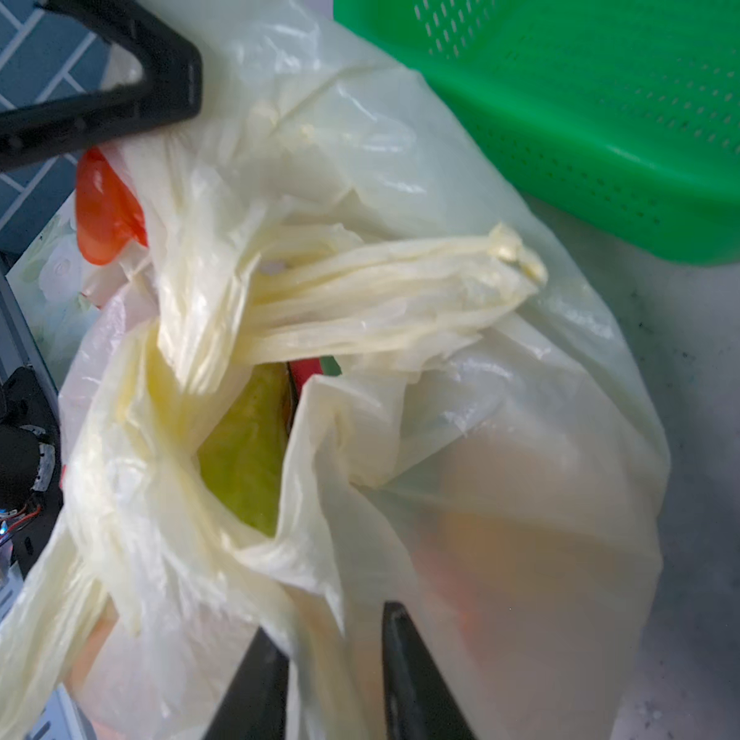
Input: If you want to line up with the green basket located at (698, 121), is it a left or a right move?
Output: Right.
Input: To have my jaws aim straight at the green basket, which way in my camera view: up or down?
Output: Up.
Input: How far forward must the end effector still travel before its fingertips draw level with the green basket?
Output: 0.195 m.
